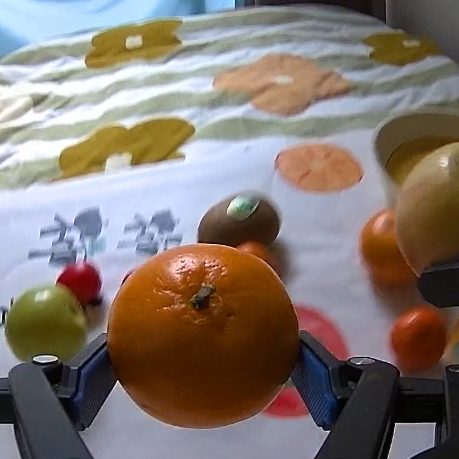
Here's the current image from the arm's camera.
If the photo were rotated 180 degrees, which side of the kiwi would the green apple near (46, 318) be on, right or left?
right
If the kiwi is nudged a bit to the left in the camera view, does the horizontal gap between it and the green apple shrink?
yes
